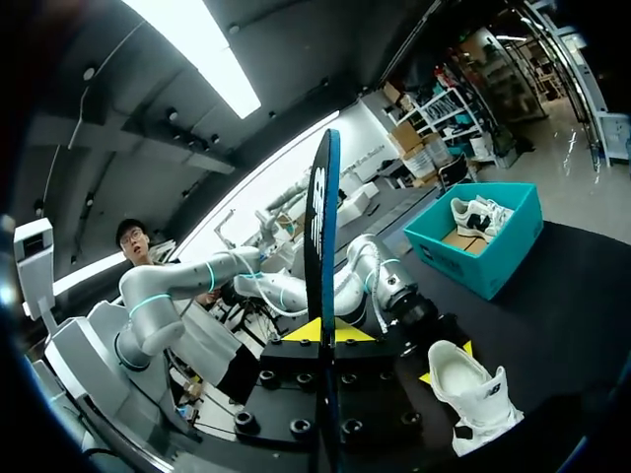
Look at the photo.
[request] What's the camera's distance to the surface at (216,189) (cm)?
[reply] ~435.5 cm.
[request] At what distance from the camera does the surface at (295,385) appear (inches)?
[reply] ~2.5 in.
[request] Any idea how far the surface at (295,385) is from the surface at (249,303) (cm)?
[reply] ~232.7 cm.
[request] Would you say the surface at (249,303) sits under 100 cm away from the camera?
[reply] Nope.
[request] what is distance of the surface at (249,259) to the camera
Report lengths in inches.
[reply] ~25.5 in.
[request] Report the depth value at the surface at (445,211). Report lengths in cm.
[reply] ~66.8 cm.
